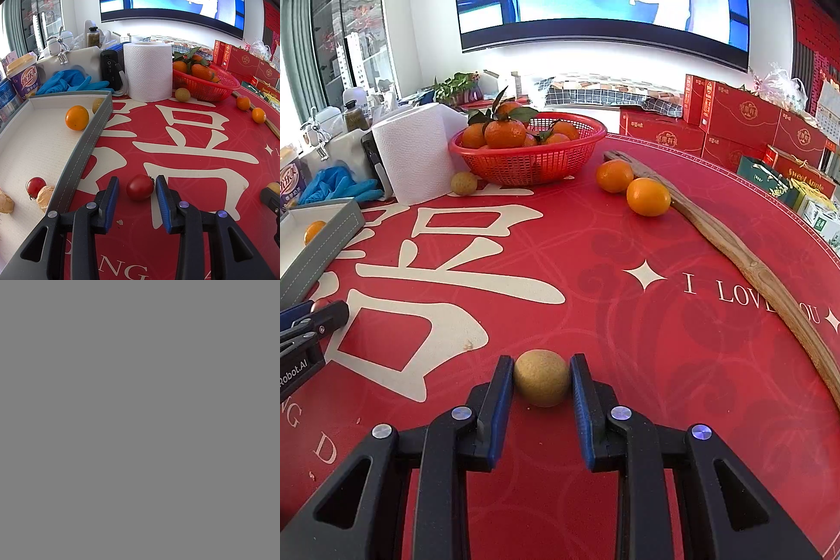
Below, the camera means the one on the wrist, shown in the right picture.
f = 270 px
Judging by depth only, is the tan round fruit located at (541, 377) nearer to the viewer than the wooden stick located at (755, 267)?
=> Yes.
Say which is nearer to the lens: the surface at (619, 81) or the surface at (479, 422). Use a full sentence.
=> Looking at the surface at (619, 81) and the surface at (479, 422), what sits nearer the lens is the surface at (479, 422).
What distance separates the surface at (481, 183) from the wooden stick located at (755, 267)? Round it. Use a full sentence.
=> distance from the surface at (481, 183) to the wooden stick located at (755, 267) is roughly 11 inches
In terms of depth, which comes first from the camera: the surface at (352, 392) or the surface at (481, 183)? Use a full sentence.
=> In this photo, of the surface at (352, 392) and the surface at (481, 183), the one closer to the camera is the surface at (352, 392).
How far is the surface at (413, 344) from where the picture was taken? Round it. Use a full sentence.
=> In camera coordinates, the surface at (413, 344) has a depth of 5 inches.
Tell me which of the surface at (444, 228) and the surface at (684, 257) sits nearer to the lens. Use a full sentence.
=> Of the surface at (444, 228) and the surface at (684, 257), the shallower in depth is the surface at (684, 257).
